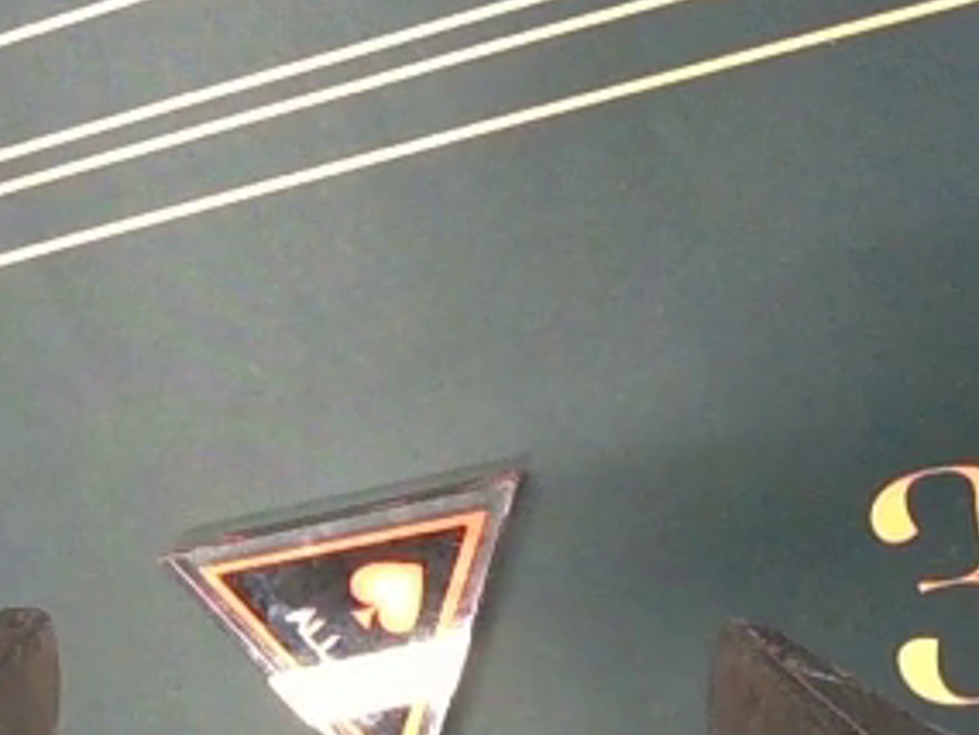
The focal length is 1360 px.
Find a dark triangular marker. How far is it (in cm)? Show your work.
Location: (352, 599)
Edges: (169, 561), (465, 648)
Apparent span = √((465 - 169)² + (648 - 561)²) = 309 px
True span ≈ 6.0 cm
Distance = focal length · true span / apparent span = 1360 · 6.0 / 309 = 26.4 cm
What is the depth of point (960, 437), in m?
0.23
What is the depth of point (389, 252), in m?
0.25
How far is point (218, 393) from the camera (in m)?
0.26
